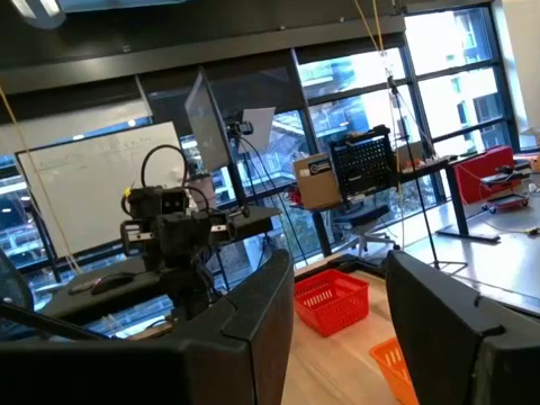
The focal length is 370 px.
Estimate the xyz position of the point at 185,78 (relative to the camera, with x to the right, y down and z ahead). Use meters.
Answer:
(-0.812, -1.207, 3.637)

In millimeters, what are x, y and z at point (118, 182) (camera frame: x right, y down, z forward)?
(-1303, -172, 3328)

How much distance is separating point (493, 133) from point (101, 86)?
15.721ft

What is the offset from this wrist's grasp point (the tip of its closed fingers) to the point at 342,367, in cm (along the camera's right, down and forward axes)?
(7.8, 21.0, 38.8)

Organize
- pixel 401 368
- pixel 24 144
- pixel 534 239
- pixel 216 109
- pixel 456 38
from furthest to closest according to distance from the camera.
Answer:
pixel 456 38 > pixel 24 144 > pixel 534 239 > pixel 216 109 > pixel 401 368

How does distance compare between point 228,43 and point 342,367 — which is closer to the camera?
point 342,367

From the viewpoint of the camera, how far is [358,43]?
416.2 cm

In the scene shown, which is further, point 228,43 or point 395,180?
point 228,43

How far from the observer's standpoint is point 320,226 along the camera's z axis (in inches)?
112.29

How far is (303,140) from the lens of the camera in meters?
4.021

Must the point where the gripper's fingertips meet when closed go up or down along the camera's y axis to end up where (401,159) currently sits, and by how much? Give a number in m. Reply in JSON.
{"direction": "up", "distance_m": 0.352}

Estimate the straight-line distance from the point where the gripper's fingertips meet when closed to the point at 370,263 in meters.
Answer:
0.747

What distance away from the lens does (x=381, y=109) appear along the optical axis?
14.092 ft

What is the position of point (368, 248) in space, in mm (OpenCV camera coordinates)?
(1007, 463, 3629)

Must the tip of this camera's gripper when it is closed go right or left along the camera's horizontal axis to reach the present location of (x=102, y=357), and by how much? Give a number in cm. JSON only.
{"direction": "left", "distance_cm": 3.9}

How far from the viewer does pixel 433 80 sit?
4.451 metres

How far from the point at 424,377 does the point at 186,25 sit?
13.152ft

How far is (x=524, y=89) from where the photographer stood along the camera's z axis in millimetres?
4500

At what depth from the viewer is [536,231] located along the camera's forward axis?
287.8 centimetres

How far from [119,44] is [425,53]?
11.504ft

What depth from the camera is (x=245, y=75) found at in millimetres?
3822

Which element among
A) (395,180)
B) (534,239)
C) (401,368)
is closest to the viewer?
(401,368)

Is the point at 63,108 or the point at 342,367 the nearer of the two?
the point at 342,367

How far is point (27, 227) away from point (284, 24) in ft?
10.228

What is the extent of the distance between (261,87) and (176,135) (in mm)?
1053

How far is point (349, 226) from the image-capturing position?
3639 millimetres

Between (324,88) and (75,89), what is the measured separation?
245.3 cm
